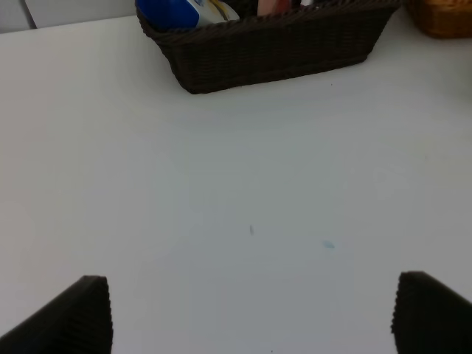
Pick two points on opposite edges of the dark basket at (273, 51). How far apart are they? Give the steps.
True size ≈ 24.8 cm
Edges: (162, 50), (379, 35)
Size in pixels = sqrt((379 - 162)^2 + (50 - 35)^2) = 218 px
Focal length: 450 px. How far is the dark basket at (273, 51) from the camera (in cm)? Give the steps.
Distance = focal length * true size / size in pixels = 450 * 24.8 / 218 = 51.2 cm
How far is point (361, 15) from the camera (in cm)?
48.1
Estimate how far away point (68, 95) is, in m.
0.530
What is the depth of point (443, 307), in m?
0.098
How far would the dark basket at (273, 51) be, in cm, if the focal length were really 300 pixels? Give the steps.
Distance = focal length * true size / size in pixels = 300 * 24.8 / 218 = 34.1 cm
